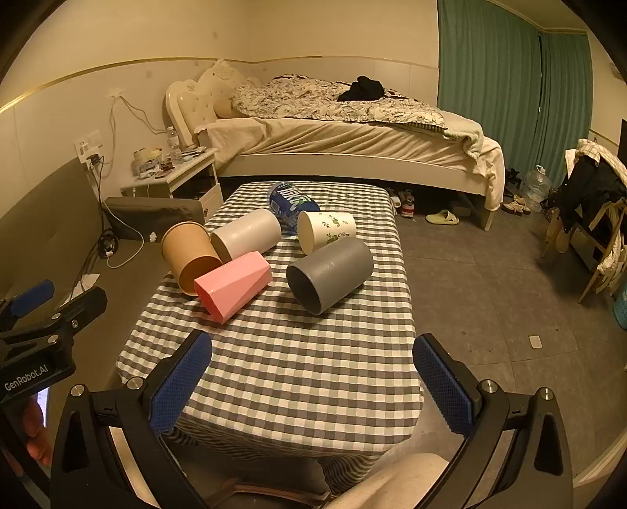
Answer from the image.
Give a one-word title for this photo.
Cups
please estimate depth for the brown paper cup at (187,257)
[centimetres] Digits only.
29.3
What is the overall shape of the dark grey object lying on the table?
It is roughly cylindrical, like a tube or tumbler.
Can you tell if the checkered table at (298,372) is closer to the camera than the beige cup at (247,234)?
yes
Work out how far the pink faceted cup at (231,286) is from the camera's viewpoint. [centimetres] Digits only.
28.0
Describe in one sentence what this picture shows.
Several cups lie on their sides on a table with a checked cloth in a bedroom, with black gripper jaws in the foreground and a bed behind.
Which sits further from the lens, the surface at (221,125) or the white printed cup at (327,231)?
surface at (221,125)
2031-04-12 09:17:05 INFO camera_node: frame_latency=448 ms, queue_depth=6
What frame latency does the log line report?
448 ms
